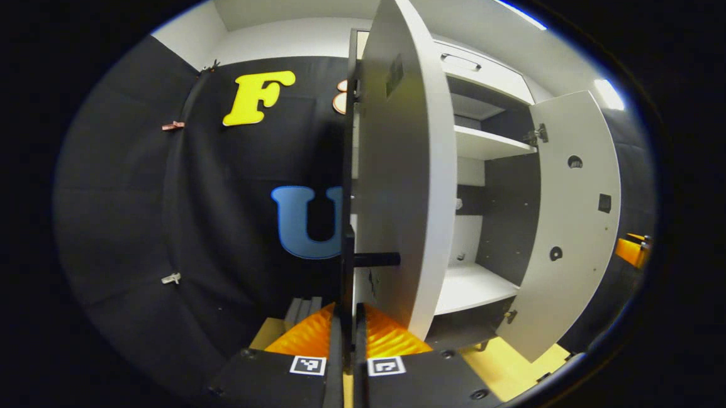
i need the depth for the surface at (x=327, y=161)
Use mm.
440 mm

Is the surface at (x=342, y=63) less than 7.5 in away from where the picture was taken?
no

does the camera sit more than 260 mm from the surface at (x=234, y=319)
yes

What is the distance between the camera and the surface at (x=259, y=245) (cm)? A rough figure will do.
42 cm

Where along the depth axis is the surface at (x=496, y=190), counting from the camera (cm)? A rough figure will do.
36 cm

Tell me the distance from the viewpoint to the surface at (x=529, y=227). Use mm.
254 mm

